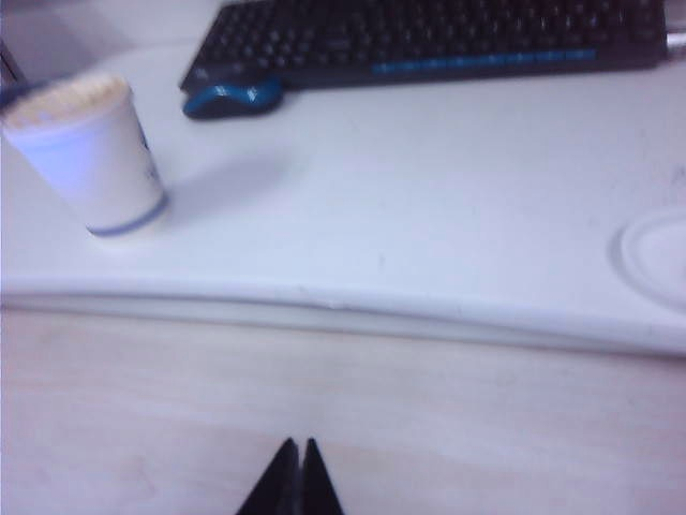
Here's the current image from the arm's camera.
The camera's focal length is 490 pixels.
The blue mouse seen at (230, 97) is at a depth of 43.1 cm.
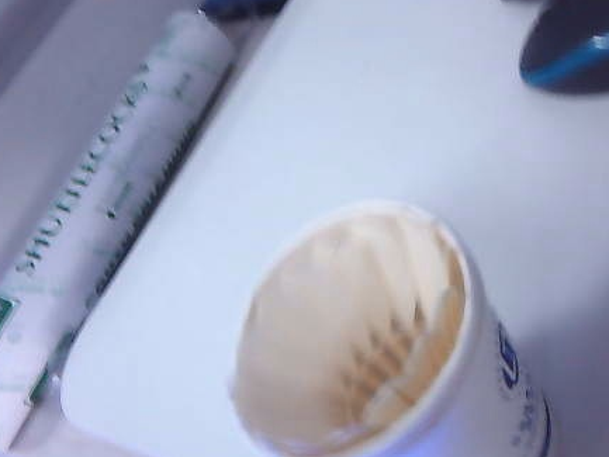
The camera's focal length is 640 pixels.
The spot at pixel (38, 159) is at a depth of 60.5 cm.
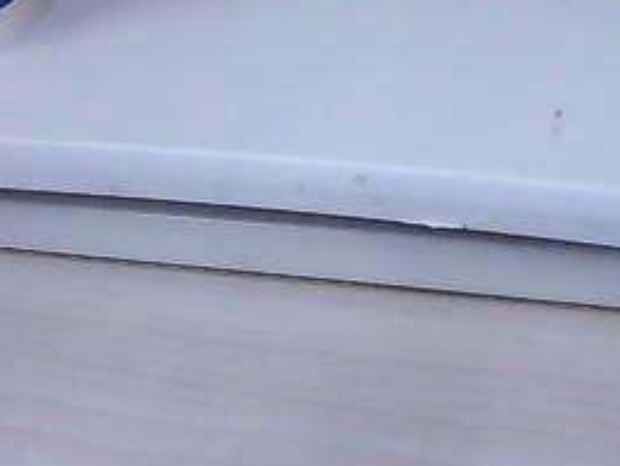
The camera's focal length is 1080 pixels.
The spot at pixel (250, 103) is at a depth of 27.8 cm.
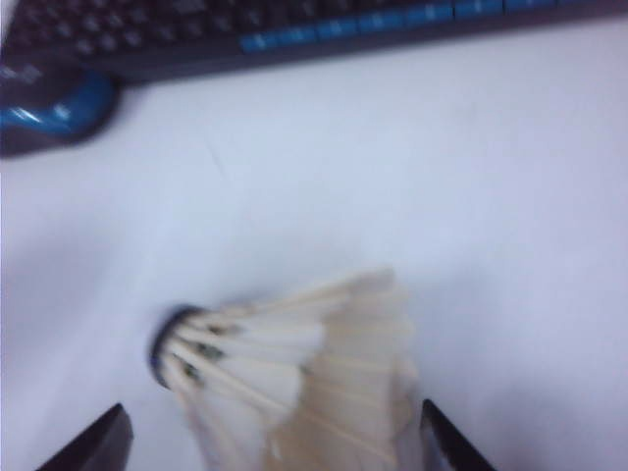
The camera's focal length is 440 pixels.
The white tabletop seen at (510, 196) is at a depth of 16.3 cm.
